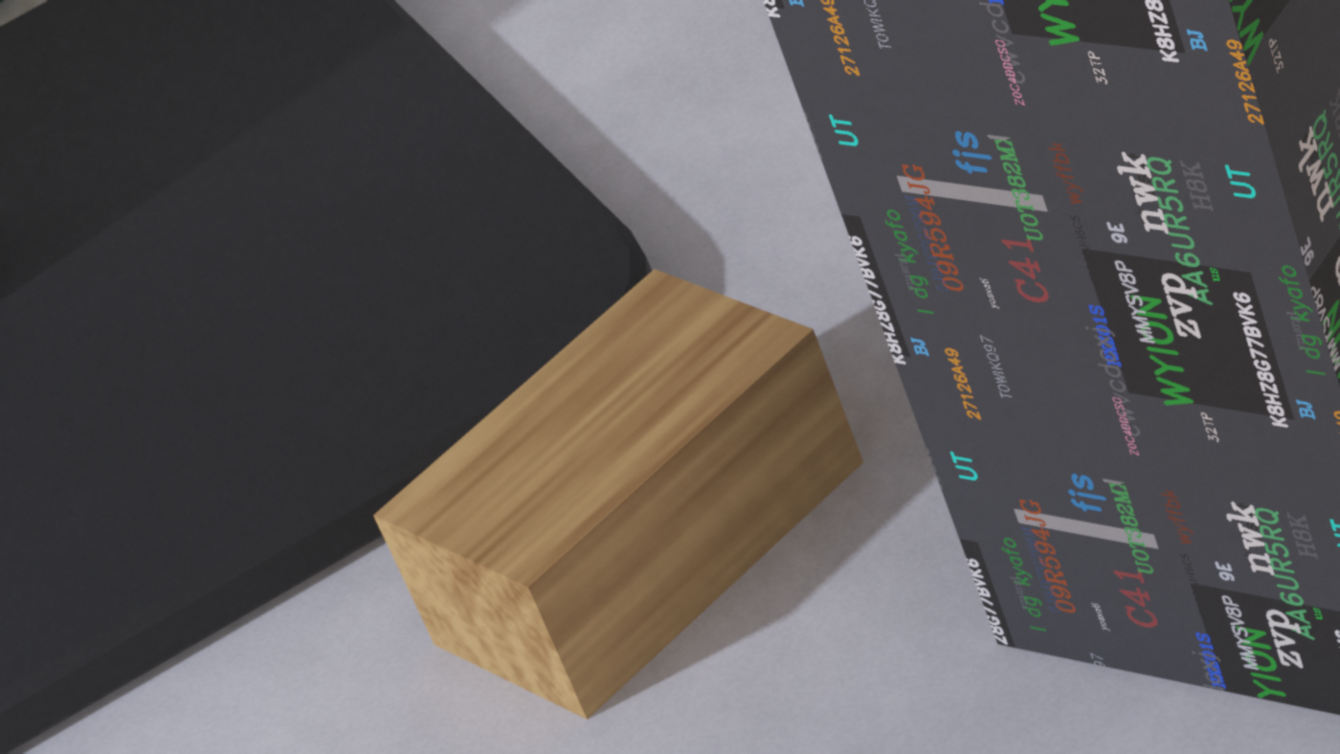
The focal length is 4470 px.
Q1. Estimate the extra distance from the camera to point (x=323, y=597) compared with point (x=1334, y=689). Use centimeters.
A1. approx. 8.5 centimeters

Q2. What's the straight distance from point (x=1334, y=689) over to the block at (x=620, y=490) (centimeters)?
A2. approx. 9.9 centimeters

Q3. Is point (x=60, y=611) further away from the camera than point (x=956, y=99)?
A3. yes

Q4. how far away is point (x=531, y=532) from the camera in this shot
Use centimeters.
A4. approx. 58.2 centimeters

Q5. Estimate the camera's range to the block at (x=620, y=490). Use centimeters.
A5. approx. 58.3 centimeters

